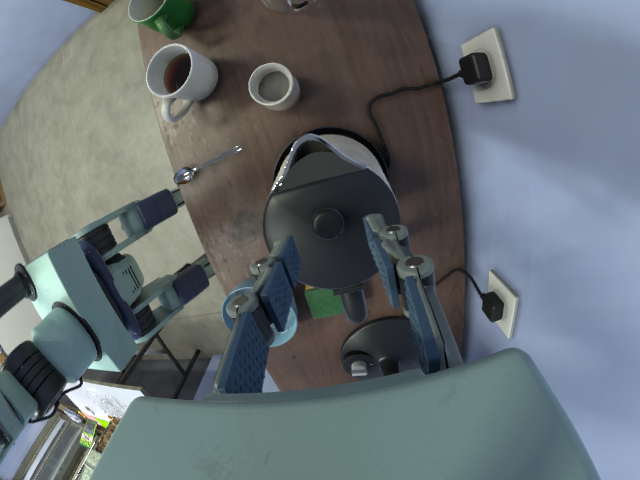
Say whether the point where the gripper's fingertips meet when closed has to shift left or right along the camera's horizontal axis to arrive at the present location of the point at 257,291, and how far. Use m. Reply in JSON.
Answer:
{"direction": "left", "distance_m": 0.038}

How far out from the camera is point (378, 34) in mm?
328

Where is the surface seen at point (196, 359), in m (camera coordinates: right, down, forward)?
(-0.892, 0.863, 1.675)

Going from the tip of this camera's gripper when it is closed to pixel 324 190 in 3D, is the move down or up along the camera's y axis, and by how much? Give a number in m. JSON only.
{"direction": "up", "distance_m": 0.048}

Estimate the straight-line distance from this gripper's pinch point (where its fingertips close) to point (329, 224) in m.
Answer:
0.033

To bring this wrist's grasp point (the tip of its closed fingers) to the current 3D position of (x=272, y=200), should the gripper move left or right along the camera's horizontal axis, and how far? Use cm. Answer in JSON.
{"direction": "left", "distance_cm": 4.6}

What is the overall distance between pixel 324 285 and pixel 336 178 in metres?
0.097

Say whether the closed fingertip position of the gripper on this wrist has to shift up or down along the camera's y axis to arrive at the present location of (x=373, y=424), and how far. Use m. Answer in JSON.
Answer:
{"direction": "down", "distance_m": 0.020}

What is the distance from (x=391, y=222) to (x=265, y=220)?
10.4 centimetres

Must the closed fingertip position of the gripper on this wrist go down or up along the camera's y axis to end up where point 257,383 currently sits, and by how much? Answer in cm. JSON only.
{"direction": "down", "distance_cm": 4.7}

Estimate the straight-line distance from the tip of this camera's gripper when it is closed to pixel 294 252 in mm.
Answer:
27

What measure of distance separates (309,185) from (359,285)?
10.2 cm

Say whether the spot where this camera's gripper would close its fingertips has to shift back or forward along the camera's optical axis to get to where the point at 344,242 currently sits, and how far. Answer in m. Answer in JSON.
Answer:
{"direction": "forward", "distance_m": 0.050}

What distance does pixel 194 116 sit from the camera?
38.5 cm

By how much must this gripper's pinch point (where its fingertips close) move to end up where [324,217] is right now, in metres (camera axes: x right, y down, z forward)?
(-0.004, -0.025, 0.024)

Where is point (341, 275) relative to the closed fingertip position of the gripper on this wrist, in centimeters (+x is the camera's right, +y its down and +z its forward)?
(1.2, 2.2, 6.5)

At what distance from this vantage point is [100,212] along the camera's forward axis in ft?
4.462

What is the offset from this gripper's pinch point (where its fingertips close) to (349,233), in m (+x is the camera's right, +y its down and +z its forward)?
(0.017, -0.014, 0.047)

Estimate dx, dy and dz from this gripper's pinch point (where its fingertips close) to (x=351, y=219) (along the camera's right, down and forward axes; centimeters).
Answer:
(1.8, -2.5, 4.3)

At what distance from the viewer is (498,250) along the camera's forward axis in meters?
0.348
